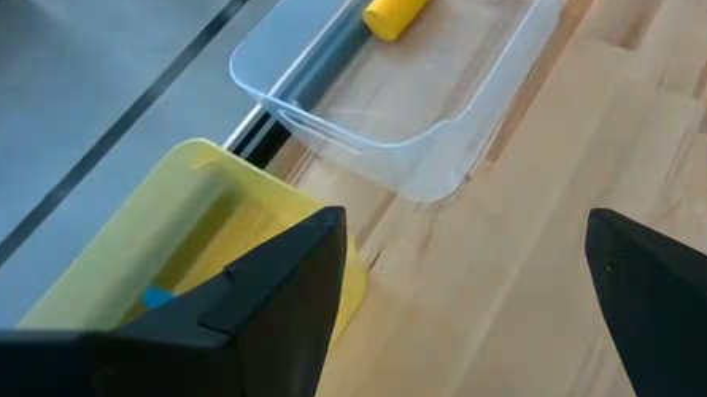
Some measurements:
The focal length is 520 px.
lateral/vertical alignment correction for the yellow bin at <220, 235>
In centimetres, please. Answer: left by 14.4 cm, down by 11.1 cm
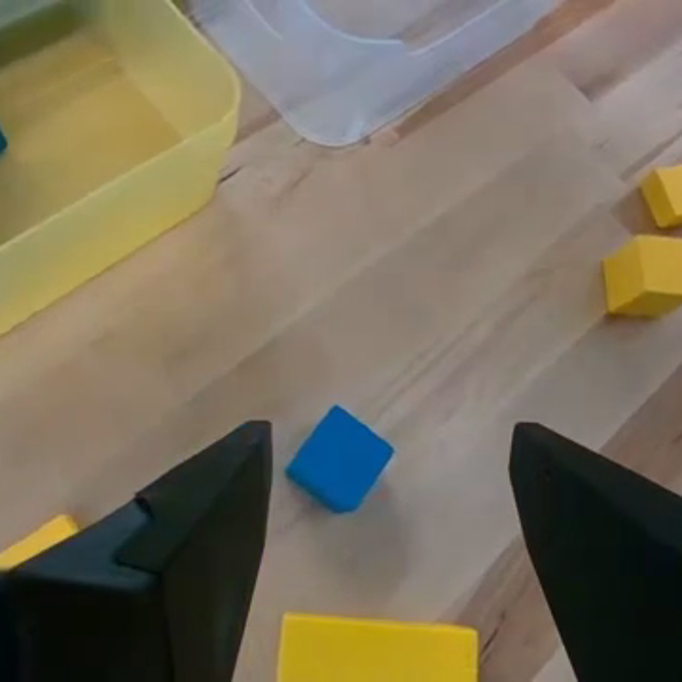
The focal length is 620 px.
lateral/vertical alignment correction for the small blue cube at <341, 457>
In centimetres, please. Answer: left by 1.2 cm, down by 6.4 cm
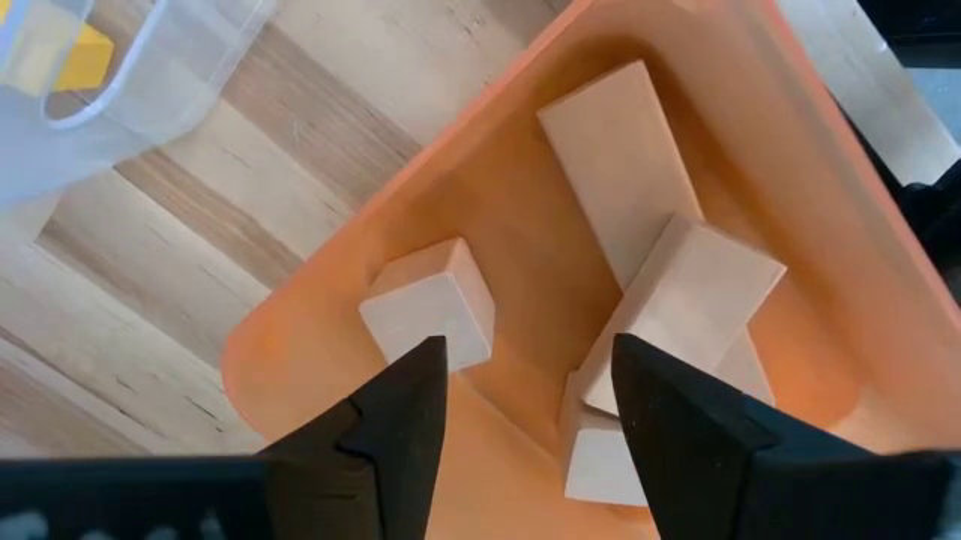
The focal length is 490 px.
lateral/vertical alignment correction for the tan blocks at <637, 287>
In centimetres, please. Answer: right by 3.1 cm, up by 0.2 cm
